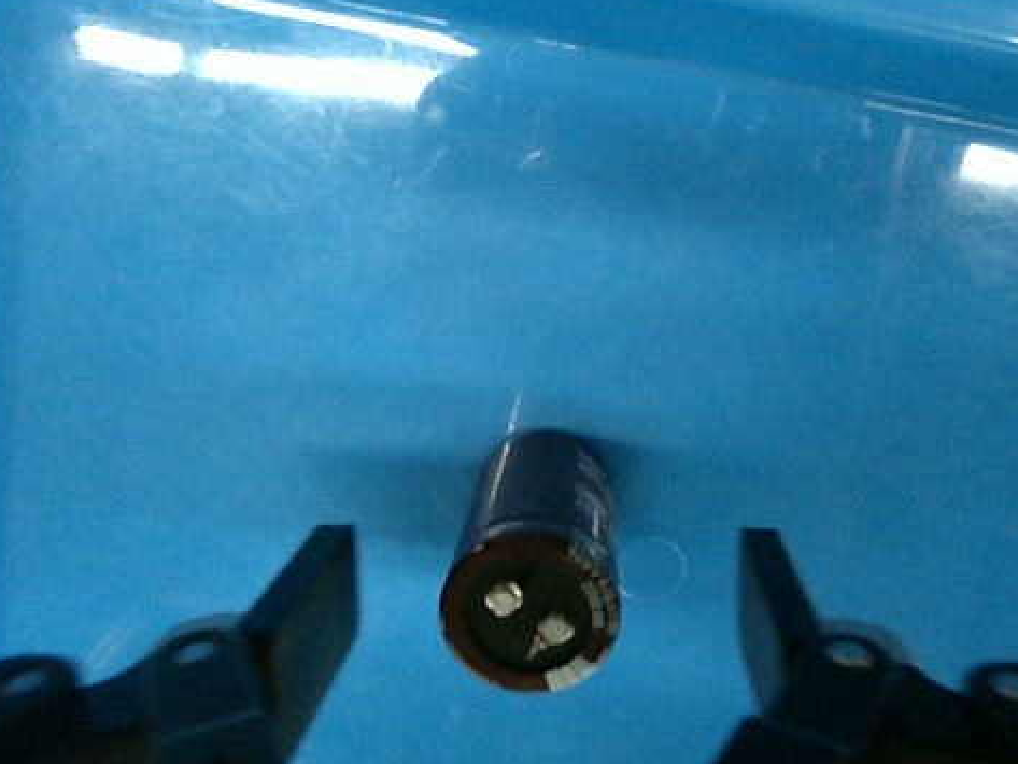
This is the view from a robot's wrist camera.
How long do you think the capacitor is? 5.2 centimetres
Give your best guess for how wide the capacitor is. 2.7 centimetres
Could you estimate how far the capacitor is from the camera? 13.8 centimetres
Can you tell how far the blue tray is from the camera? 16.8 centimetres
